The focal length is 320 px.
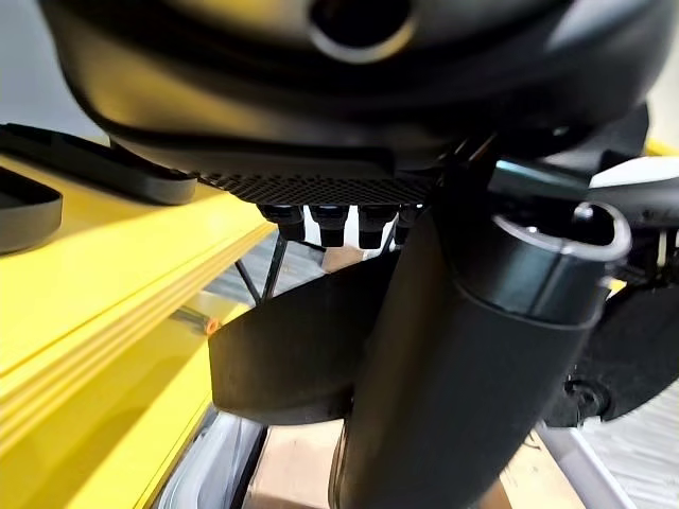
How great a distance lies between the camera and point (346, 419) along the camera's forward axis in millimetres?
98

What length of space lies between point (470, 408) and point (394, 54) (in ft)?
0.19

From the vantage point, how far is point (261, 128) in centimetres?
4.9

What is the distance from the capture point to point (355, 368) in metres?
0.10

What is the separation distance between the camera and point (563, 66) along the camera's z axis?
0.128 ft

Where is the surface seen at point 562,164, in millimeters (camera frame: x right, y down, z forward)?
(34, -18, 52)

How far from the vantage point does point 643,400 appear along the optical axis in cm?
19.1

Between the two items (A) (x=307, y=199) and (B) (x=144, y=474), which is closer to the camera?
(A) (x=307, y=199)

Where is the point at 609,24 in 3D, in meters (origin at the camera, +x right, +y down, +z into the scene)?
(0.029, -0.028, 0.035)

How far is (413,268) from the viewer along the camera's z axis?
6.3 centimetres

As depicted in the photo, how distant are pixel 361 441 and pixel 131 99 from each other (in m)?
0.08

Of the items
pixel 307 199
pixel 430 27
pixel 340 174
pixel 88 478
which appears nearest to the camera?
pixel 430 27

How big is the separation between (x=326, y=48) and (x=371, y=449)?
78 millimetres

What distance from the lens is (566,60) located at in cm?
3.9

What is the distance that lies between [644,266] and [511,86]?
0.545 ft

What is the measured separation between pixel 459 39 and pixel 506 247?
0.093 ft

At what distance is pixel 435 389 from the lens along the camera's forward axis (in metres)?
0.06

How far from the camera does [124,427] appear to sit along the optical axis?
23.72 inches

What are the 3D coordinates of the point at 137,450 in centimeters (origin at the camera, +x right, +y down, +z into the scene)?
(-39.3, 31.9, 57.6)

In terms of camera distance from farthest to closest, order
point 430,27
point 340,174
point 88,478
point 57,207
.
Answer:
point 88,478 > point 57,207 > point 340,174 > point 430,27

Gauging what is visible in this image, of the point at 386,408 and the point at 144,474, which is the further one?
the point at 144,474

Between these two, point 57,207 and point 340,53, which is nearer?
point 340,53

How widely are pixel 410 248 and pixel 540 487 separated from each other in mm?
545
